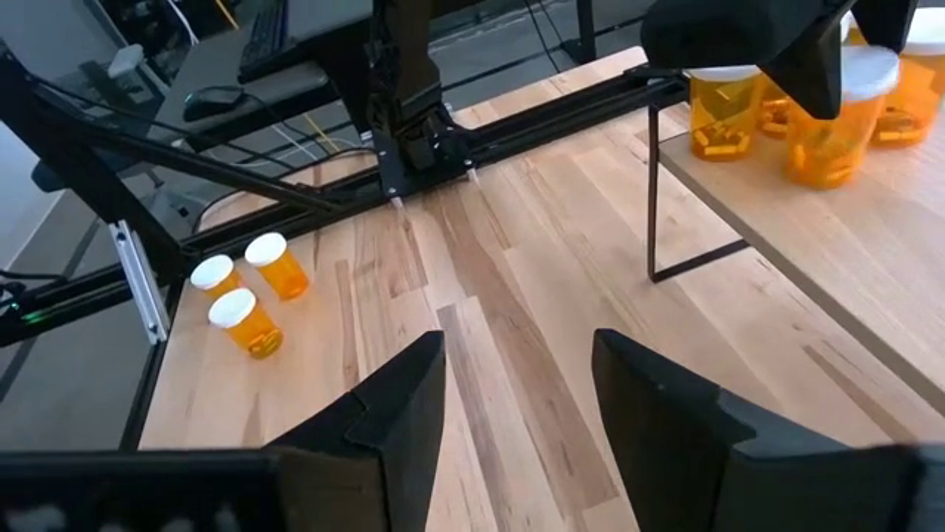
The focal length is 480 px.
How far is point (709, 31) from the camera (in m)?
0.21
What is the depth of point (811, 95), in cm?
24.2
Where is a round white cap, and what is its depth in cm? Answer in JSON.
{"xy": [267, 249], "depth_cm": 52.6}
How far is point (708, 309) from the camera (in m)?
0.41
